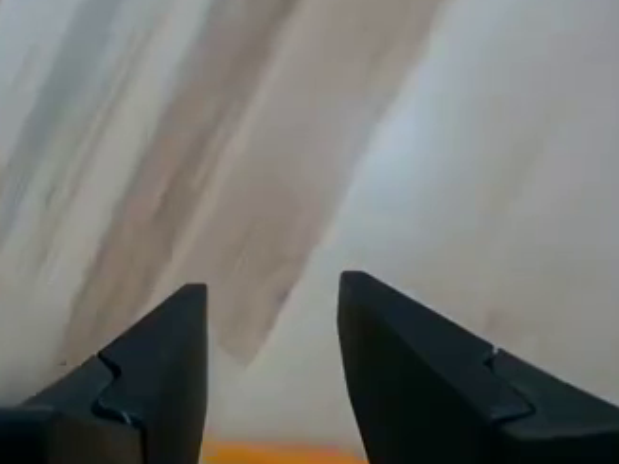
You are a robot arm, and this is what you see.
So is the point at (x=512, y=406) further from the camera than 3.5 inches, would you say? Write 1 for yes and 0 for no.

0

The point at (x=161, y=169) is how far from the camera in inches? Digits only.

8.5

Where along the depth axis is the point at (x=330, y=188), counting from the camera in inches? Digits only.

7.7

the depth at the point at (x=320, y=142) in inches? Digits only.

7.7

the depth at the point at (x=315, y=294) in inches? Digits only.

7.7

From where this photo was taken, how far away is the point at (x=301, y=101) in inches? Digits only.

7.8

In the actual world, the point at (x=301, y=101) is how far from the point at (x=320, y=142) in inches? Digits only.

0.6

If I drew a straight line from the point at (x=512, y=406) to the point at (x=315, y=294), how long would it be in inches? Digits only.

5.2

